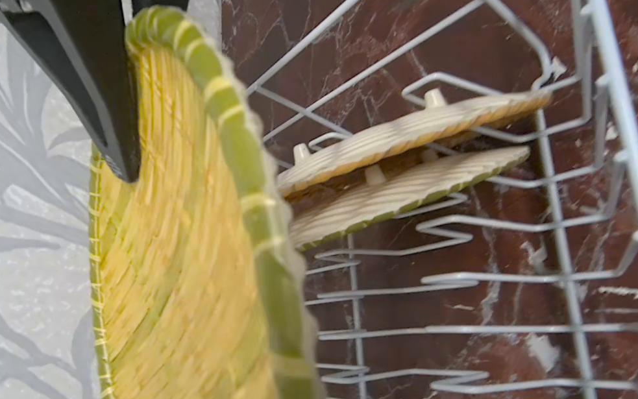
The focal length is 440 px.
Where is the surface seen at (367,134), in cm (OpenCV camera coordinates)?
(1.9, -2.6, 20.6)

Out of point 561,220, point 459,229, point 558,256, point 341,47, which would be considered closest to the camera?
point 561,220

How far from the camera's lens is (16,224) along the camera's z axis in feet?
1.45

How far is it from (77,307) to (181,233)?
433 mm

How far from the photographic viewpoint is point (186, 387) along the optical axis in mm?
123

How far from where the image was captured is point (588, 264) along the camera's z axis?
0.27m

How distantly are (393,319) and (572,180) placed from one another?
0.489 ft

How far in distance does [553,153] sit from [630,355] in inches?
4.32

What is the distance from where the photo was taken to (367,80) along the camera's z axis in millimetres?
413

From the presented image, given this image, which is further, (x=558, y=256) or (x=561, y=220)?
(x=558, y=256)

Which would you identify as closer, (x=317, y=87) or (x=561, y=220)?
(x=561, y=220)

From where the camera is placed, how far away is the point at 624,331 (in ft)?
0.83

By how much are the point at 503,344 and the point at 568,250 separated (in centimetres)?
6.5

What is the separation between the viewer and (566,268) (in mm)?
277

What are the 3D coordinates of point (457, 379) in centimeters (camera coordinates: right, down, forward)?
(9.1, 11.5, 30.9)

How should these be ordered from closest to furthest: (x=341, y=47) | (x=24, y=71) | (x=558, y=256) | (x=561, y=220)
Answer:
(x=561, y=220)
(x=558, y=256)
(x=341, y=47)
(x=24, y=71)

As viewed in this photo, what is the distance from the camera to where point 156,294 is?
14.4 centimetres

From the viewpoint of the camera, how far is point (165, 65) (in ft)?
0.39

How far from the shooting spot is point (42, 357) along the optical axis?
42.8cm

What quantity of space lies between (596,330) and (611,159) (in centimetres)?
8.7

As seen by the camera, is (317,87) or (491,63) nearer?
(491,63)

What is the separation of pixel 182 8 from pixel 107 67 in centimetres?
3.0

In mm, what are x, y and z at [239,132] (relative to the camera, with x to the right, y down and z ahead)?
(-13, -10, 69)
